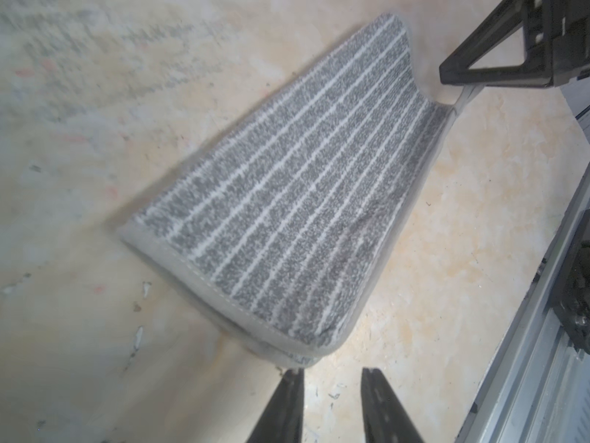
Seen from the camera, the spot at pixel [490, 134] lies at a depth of 0.27 meters.
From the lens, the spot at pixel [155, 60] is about 0.16 meters away.
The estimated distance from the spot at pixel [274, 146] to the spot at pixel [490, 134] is 0.28 meters.
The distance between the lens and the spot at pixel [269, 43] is 0.19 meters.
